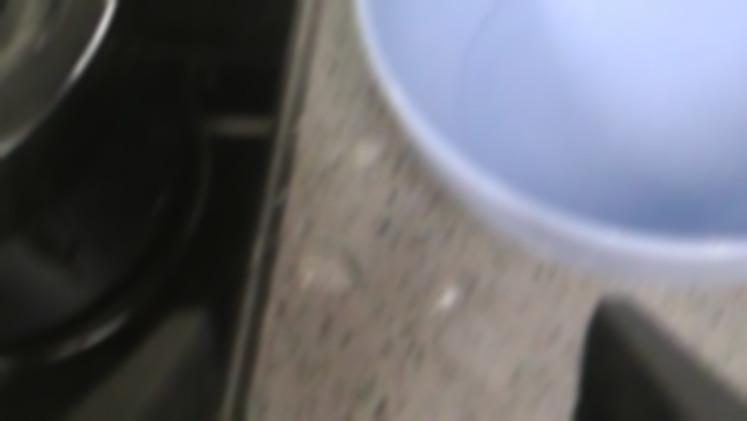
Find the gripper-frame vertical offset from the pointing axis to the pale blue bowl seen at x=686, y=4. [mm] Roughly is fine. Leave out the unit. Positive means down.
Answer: -2
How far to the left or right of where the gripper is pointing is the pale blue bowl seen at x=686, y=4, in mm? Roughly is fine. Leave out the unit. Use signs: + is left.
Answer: -89
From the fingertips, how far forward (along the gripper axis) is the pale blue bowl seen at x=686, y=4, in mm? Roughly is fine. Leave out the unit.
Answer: 184
